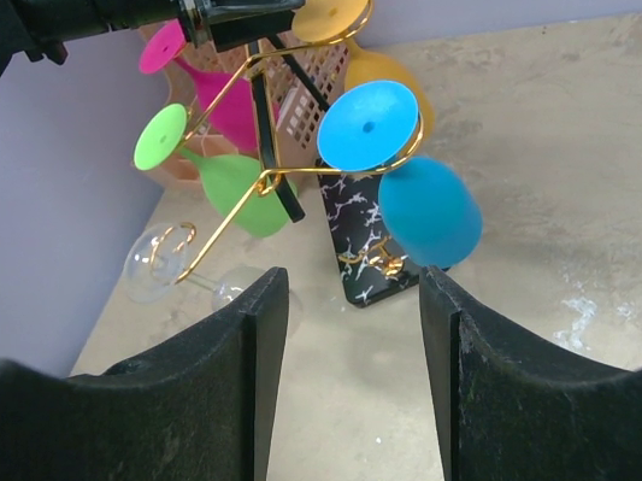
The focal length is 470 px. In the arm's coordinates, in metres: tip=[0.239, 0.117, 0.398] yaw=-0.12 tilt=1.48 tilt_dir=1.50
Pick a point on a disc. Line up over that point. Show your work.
Disc: pixel (370, 122)
Going straight down, the gripper lands at: (541, 441)
Error right in the image ≈ -0.035 m
Error up in the image ≈ 0.169 m
Image right, in the arm's axes = (cos(yaw), sin(yaw)) = (cos(-0.12), sin(-0.12)) = (0.993, -0.120)
Image up, in the arm's axes = (-sin(yaw), cos(yaw)) = (0.120, 0.993)
Move = error right * image right + error up * image up = -0.035 * (0.993, -0.120) + 0.169 * (0.120, 0.993) = (-0.014, 0.172) m
Goal = tip + move = (0.239, 0.117) + (-0.014, 0.172) = (0.225, 0.289) m
Distance to move = sqrt((-0.014)^2 + 0.172^2) = 0.173 m
Lined up before the move (within 0.02 m)? 0.173 >= 0.02, so no
